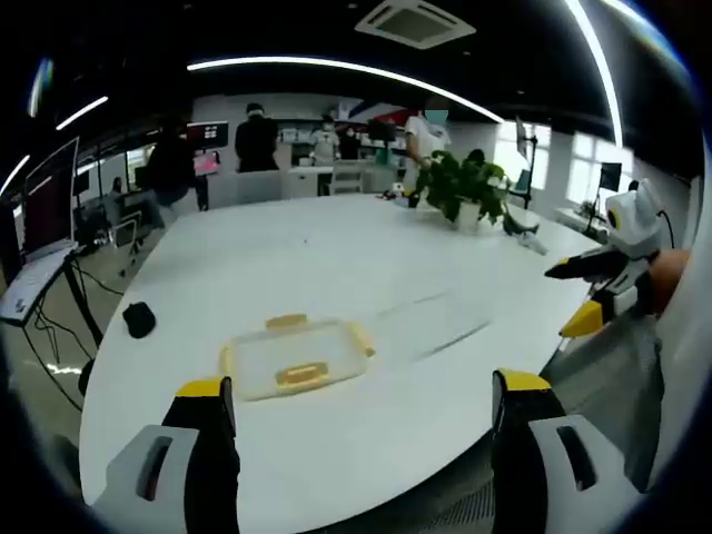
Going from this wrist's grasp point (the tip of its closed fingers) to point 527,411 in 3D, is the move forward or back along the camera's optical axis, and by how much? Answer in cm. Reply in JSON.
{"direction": "back", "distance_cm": 6.4}

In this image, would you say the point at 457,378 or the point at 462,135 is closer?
the point at 457,378

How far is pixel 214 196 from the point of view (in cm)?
97.7

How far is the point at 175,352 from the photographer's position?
0.25 metres

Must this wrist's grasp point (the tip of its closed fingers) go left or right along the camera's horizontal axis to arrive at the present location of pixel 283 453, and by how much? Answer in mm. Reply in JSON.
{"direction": "left", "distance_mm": 75}

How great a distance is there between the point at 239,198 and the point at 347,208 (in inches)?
22.31

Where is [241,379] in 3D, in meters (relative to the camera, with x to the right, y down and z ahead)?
(-0.149, 0.140, 0.243)

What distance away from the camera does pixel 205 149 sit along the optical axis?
2.17m

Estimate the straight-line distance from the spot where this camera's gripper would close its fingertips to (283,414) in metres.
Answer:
0.16

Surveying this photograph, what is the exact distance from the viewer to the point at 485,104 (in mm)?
3757

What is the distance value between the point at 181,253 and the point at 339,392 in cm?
60.5

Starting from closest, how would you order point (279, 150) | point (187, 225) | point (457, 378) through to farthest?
point (457, 378), point (187, 225), point (279, 150)

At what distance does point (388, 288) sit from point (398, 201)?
77.5 centimetres

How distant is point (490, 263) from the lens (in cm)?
59.1

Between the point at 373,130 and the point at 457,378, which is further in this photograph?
the point at 373,130

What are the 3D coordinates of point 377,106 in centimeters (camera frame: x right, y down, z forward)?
(38.7, -389.6, 472.0)

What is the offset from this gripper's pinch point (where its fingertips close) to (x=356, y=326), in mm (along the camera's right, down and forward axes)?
(-5, 37, 224)

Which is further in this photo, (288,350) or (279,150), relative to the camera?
(279,150)

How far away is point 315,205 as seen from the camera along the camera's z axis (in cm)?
103.1

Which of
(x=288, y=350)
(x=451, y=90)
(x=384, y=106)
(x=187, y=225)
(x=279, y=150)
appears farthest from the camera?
(x=384, y=106)

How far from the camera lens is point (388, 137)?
376.4cm

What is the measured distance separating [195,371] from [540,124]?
598.0 cm

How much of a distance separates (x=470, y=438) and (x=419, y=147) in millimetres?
1786

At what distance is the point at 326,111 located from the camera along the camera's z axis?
14.246 feet

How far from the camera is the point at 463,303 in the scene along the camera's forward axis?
42.0 centimetres

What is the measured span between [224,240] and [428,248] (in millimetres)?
605

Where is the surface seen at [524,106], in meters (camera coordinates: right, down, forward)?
(3.386, -3.361, 3.128)
